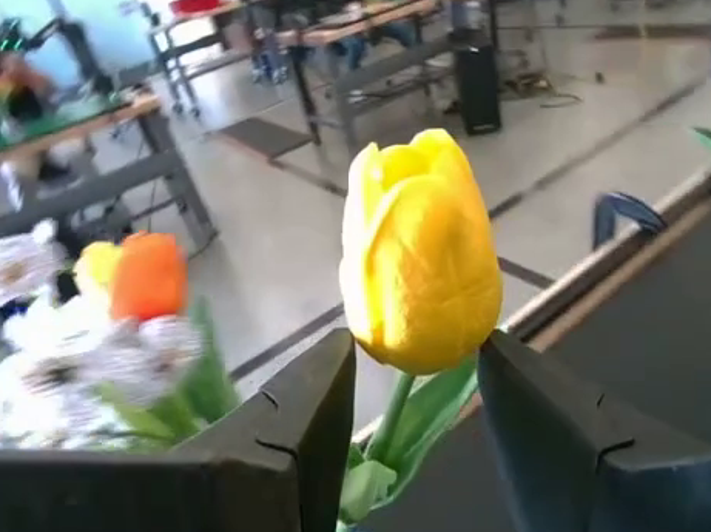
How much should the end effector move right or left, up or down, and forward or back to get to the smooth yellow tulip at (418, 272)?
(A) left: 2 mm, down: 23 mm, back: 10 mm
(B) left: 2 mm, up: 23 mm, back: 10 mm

B

